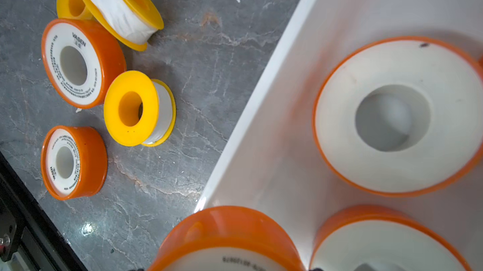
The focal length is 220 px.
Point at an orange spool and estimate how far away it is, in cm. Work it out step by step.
Pixel: (73, 163)
Opposite edges: (74, 127), (74, 197)
Apparent span = 197 - 127 = 70 px
Physical span ≈ 6.4 cm
Depth = focal length * physical span / apparent span = 220 * 6.4 / 70 = 20.1 cm
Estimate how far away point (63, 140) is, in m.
0.226
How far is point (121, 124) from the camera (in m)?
0.188
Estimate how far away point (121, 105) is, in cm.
19.0
